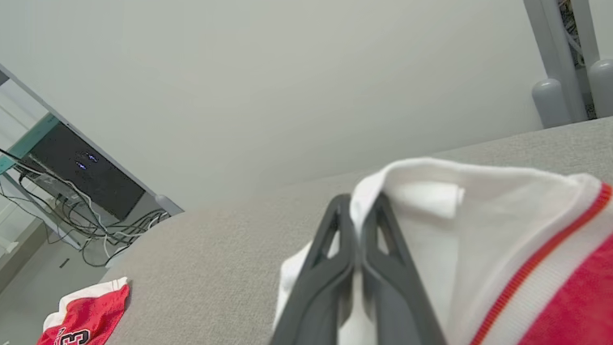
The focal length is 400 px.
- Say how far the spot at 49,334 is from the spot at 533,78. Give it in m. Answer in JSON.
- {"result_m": 0.65}
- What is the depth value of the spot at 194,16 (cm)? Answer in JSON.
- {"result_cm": 62}
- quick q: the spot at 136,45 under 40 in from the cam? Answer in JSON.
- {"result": true}
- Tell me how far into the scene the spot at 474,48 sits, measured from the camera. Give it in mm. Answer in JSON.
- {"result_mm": 491}
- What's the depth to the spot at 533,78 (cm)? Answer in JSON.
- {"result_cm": 49}
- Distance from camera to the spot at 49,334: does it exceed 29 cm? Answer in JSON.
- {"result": true}
